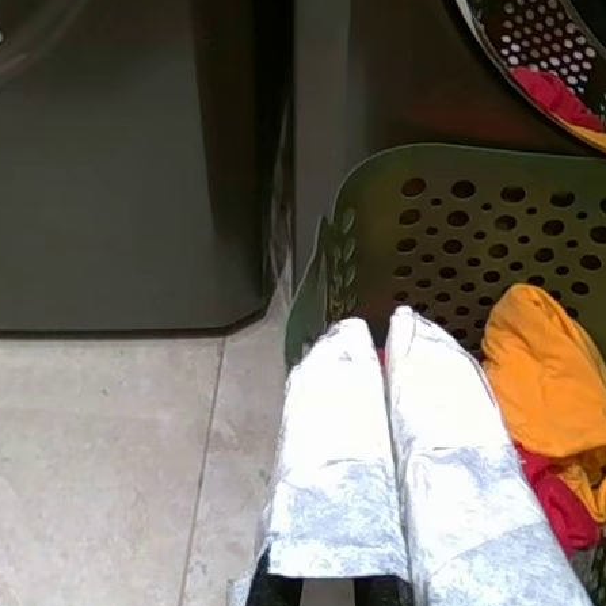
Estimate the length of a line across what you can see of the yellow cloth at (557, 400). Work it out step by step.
Actual size ≈ 21.0 cm
Opposite edges: (513, 286), (605, 521)
Size in pixels = sqrt((605 - 513)^2 + (521 - 286)^2) = 252 px
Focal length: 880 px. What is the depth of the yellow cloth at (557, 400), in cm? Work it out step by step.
Depth = focal length * actual size / size in pixels = 880 * 21.0 / 252 = 73.3 cm
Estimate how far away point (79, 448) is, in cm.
86.6
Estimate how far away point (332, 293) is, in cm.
67.0
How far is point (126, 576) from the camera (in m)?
0.798
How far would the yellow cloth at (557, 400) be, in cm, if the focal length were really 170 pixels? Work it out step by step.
Depth = focal length * actual size / size in pixels = 170 * 21.0 / 252 = 14.2 cm
